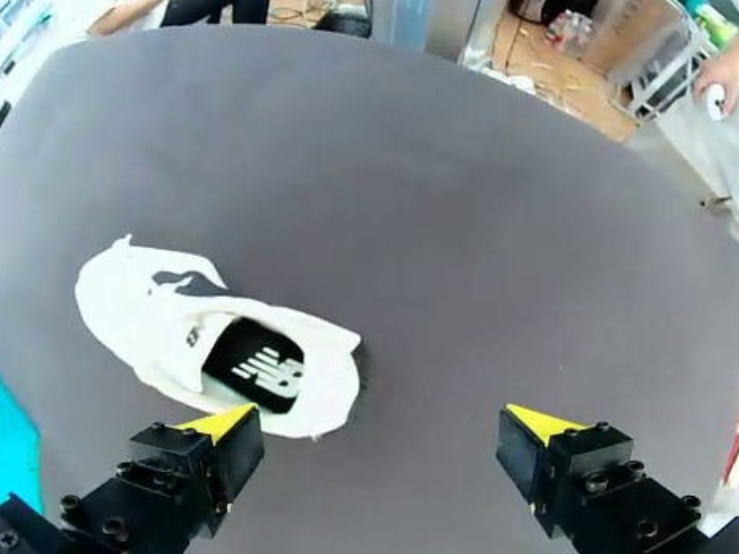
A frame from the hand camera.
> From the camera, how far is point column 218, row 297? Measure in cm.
Looks like 20cm.
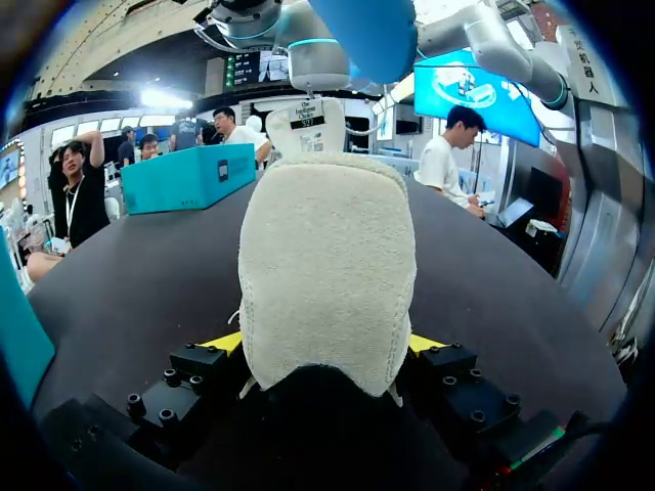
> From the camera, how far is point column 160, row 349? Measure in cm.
Looks like 12cm.
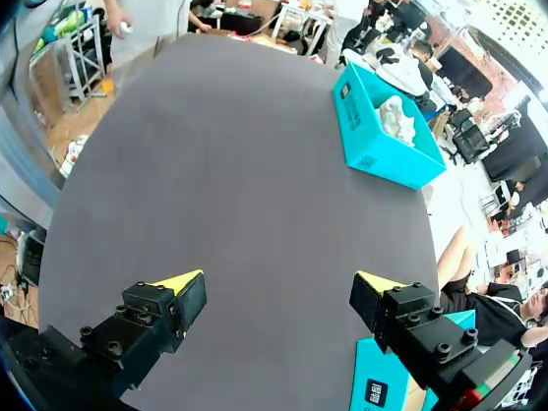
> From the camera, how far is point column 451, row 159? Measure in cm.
Looks like 243cm.
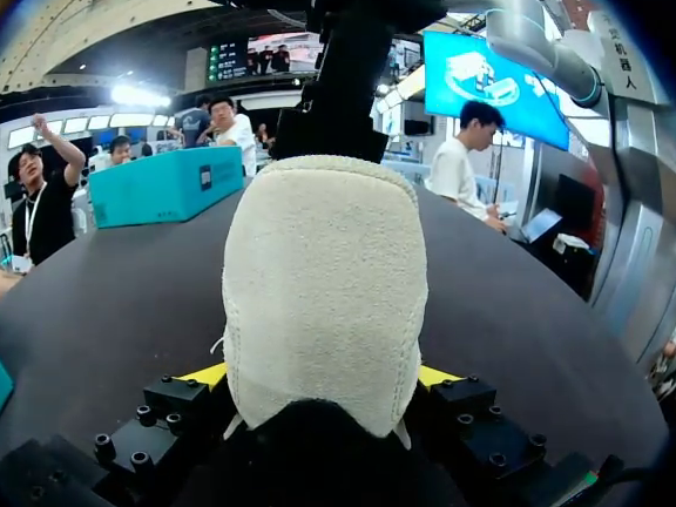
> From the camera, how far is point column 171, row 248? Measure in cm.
Looks like 30cm.
